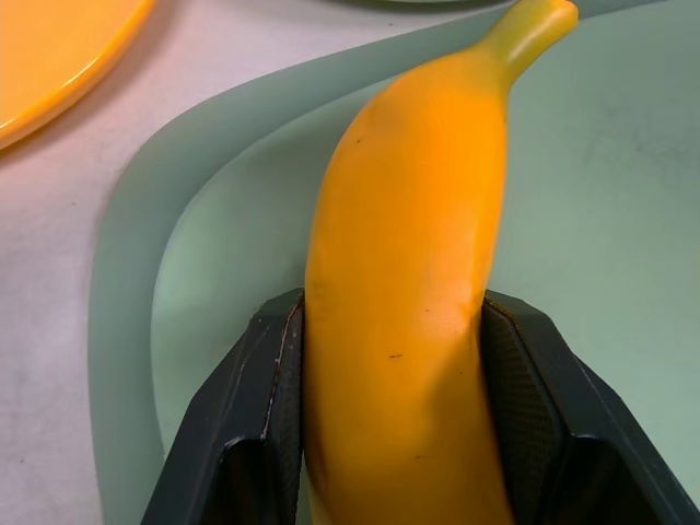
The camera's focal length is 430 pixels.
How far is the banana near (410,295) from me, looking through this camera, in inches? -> 3.0 in
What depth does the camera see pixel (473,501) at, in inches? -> 2.8 in
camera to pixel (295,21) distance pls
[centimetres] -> 16.2 cm
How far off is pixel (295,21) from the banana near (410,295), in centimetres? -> 13.3 cm
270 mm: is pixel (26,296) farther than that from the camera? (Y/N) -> N
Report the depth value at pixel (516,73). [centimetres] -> 10.1 cm
